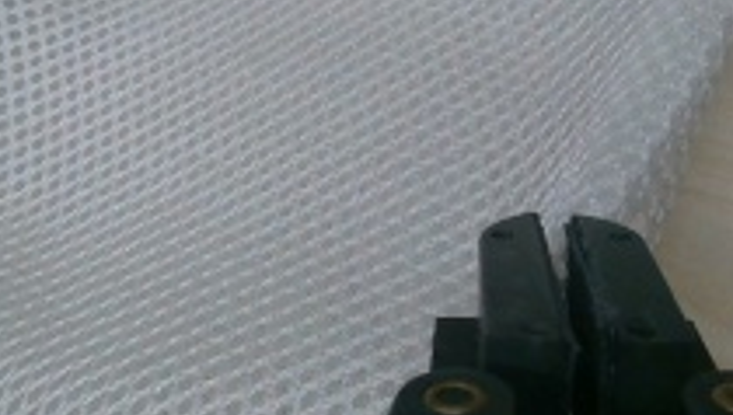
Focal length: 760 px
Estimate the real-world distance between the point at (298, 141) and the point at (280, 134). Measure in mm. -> 5 millimetres
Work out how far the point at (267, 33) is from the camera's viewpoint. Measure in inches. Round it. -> 7 inches
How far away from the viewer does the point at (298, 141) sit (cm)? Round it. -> 16 centimetres
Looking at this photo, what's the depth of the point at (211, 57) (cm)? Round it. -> 17 centimetres
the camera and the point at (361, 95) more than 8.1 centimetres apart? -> Yes
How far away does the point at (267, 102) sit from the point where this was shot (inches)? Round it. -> 6 inches
